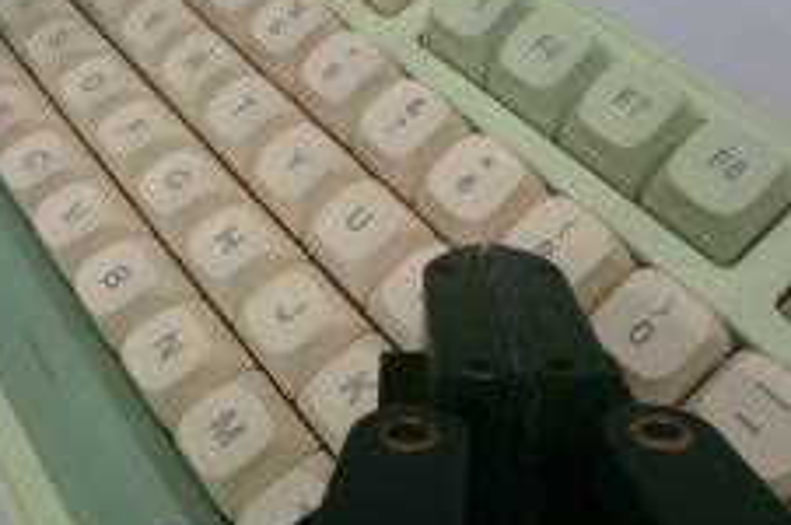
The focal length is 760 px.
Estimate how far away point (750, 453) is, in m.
0.097
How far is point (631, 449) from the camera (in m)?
0.066
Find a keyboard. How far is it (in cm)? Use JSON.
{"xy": [225, 92], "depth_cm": 15.0}
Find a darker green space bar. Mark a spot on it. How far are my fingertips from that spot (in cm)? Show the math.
Where the fingertips would meet: pixel (478, 302), depth ≈ 11.2 cm
Darker green space bar: pixel (124, 477), depth ≈ 11.5 cm
Forward = object depth - fingertip depth = 11.5 - 11.2 = 0.3 cm
Right of the fingertips ≈ -5.4 cm
Down from the fingertips ≈ 2.7 cm
Total distance = sqrt(forward^2 + right^2 + down^2) = sqrt(0.3^2 + (-5.4)^2 + 2.7^2) = 6.0 cm
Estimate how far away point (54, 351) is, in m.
0.129
